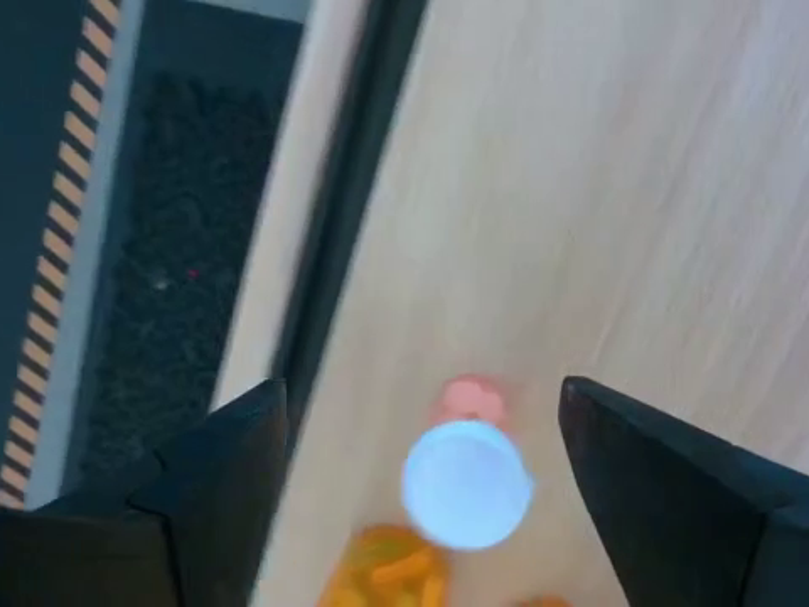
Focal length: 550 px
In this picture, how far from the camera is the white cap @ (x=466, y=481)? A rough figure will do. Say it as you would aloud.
eleven centimetres
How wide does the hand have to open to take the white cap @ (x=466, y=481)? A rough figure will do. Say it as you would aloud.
three centimetres
